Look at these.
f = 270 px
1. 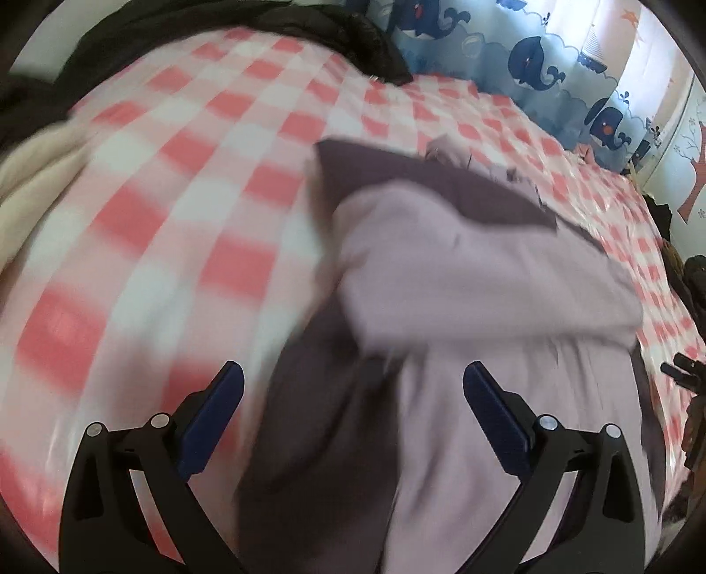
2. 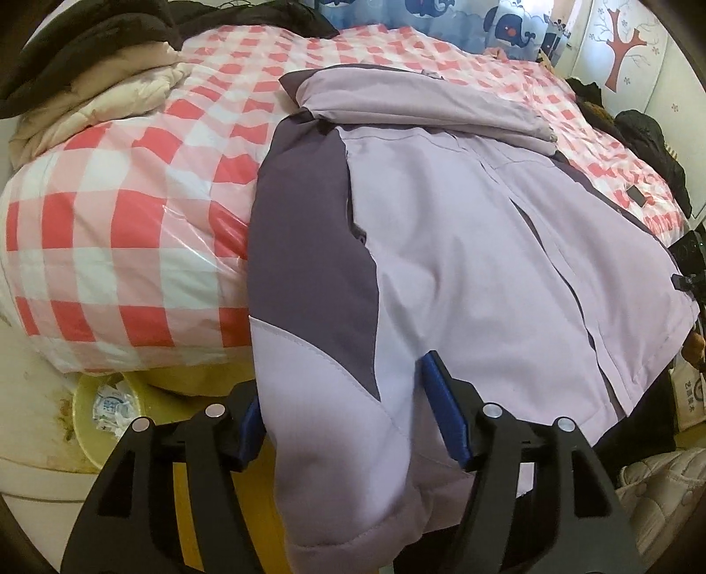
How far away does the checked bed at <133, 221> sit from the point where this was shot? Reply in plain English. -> Seen from the camera, the checked bed at <133, 221> lies at a depth of 18.0 centimetres.
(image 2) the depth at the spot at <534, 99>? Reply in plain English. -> Judging by eye, the spot at <534, 99> is 68.6 centimetres from the camera.
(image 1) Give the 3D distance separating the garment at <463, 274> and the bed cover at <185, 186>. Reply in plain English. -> distance from the garment at <463, 274> to the bed cover at <185, 186> is roughly 24.1 centimetres
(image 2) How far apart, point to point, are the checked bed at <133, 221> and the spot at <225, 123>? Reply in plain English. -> A string stretched from the checked bed at <133, 221> to the spot at <225, 123> would measure 22.8 centimetres.
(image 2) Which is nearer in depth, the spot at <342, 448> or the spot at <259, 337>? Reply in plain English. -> Looking at the spot at <342, 448> and the spot at <259, 337>, what sits nearer the lens is the spot at <342, 448>.
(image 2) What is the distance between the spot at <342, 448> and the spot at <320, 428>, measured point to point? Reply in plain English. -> Taking depth into account, the spot at <342, 448> and the spot at <320, 428> are 1.0 centimetres apart.
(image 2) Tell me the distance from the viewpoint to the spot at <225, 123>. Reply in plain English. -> The spot at <225, 123> is at a depth of 31.7 centimetres.
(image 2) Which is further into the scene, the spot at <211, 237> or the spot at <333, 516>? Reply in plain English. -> Between the spot at <211, 237> and the spot at <333, 516>, the greater distance from the camera belongs to the spot at <211, 237>.
